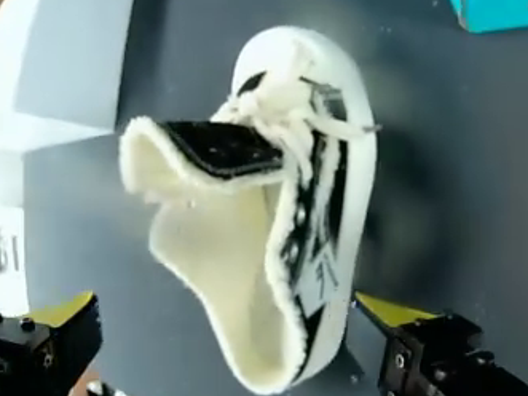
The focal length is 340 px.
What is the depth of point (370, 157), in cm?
20.3
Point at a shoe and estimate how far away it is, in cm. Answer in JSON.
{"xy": [256, 171], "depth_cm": 14.8}
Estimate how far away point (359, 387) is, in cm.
20.4
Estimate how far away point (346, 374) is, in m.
0.212
